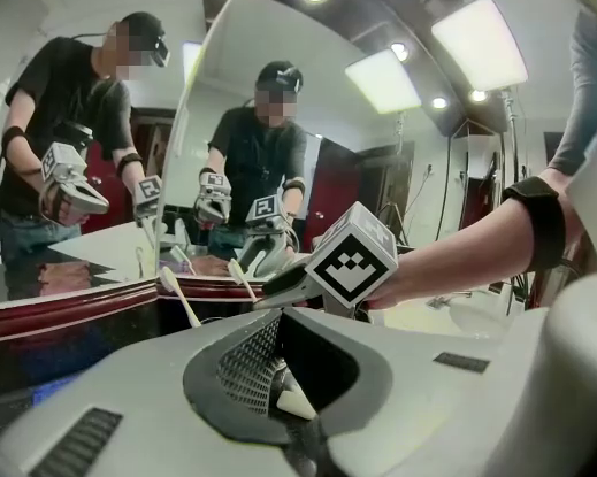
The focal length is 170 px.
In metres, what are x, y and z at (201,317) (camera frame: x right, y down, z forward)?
(-0.167, 0.144, 0.268)

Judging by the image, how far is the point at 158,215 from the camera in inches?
7.99

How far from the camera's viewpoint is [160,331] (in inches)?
9.33

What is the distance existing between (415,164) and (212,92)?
212.0 cm

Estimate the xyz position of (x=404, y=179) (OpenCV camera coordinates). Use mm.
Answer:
(1099, -579, 1589)

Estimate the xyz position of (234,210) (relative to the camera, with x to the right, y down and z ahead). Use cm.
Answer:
(-33.2, -14.1, 84.7)

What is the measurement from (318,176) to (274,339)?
186.7 centimetres

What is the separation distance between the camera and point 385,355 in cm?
5.8

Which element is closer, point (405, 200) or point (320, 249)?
point (320, 249)

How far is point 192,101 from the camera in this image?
44.10 inches

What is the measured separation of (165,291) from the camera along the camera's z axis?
0.228 metres

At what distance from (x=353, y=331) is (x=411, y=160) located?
2.001 meters

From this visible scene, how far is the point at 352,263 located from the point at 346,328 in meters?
0.084

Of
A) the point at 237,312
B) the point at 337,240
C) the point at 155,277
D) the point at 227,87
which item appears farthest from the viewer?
the point at 227,87

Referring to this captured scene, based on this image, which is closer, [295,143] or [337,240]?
[337,240]

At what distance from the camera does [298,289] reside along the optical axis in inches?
8.69

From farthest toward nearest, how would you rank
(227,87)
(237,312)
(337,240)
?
(227,87), (237,312), (337,240)

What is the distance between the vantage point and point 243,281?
272 mm

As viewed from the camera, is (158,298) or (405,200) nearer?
(158,298)

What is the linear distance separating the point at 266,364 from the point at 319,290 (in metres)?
0.117

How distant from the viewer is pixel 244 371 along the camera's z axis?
7.3 cm

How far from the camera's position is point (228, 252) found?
2.669 ft

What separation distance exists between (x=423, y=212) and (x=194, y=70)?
1.804m
